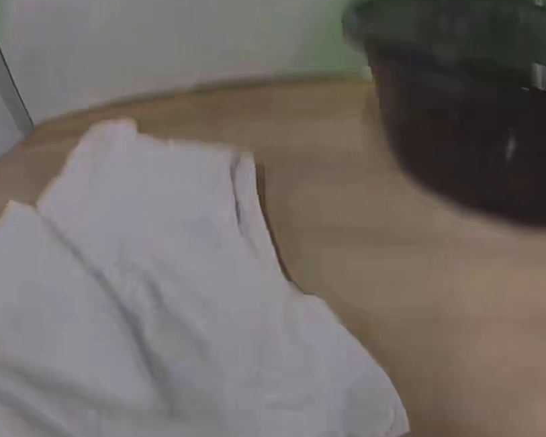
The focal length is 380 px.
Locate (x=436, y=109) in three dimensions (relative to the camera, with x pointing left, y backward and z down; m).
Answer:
(-0.115, -0.255, -0.083)

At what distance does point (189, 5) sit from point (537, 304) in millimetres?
623

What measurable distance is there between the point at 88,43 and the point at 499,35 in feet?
2.238

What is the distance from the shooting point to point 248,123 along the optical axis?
1.657 ft

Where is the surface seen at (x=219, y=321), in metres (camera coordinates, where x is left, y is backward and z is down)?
(0.036, -0.243, 0.066)

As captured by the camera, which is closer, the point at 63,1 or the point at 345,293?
the point at 345,293

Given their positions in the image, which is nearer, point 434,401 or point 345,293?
point 434,401

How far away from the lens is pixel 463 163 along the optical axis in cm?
27.3

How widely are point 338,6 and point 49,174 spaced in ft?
1.640

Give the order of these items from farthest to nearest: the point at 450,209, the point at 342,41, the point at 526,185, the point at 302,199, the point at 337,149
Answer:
the point at 342,41
the point at 337,149
the point at 302,199
the point at 450,209
the point at 526,185

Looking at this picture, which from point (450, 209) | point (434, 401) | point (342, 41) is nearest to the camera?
point (434, 401)

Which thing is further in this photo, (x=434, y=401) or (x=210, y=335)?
(x=210, y=335)

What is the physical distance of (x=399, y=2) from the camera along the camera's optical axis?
0.390 metres

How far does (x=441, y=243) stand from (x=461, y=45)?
1.000 ft

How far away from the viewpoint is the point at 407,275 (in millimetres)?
264

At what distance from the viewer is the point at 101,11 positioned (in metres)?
0.595

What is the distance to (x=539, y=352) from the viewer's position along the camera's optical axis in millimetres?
192

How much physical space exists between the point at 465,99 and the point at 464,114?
14 mm

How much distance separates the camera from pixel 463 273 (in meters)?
0.253

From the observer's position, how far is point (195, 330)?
240 millimetres

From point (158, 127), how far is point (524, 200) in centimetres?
49.6

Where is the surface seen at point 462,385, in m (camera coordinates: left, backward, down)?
(-0.111, -0.192, 0.099)

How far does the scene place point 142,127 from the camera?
579 millimetres
